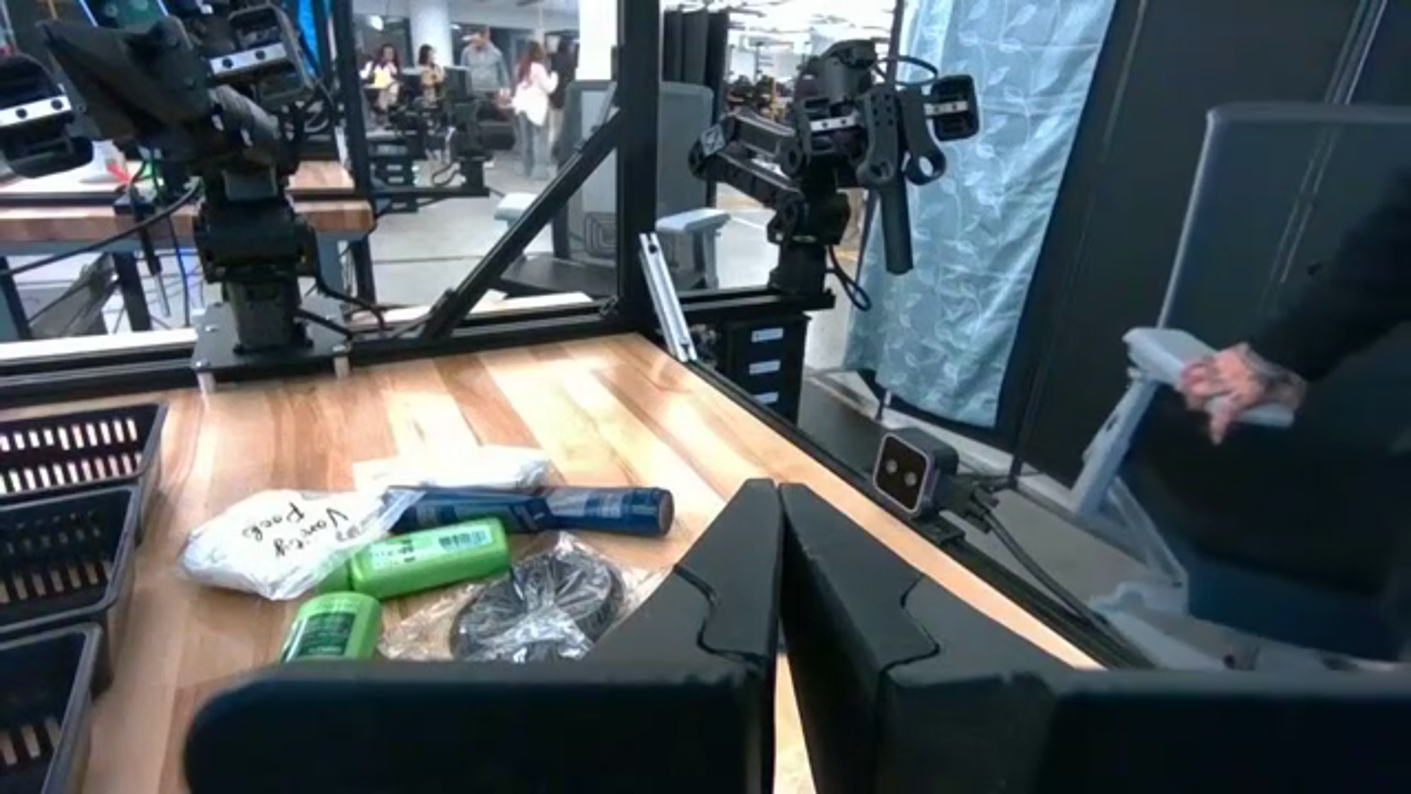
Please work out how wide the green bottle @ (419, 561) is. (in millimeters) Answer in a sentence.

The green bottle @ (419, 561) is roughly 32 mm across.

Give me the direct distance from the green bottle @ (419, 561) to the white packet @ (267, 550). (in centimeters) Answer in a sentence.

The straight-line distance between the green bottle @ (419, 561) and the white packet @ (267, 550) is 8.2 cm.

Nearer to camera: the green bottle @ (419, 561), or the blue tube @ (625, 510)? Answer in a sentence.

Between the green bottle @ (419, 561) and the blue tube @ (625, 510), the one more in the foreground is the green bottle.

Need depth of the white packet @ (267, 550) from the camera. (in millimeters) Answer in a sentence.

In this image, the depth of the white packet @ (267, 550) is roughly 379 mm.

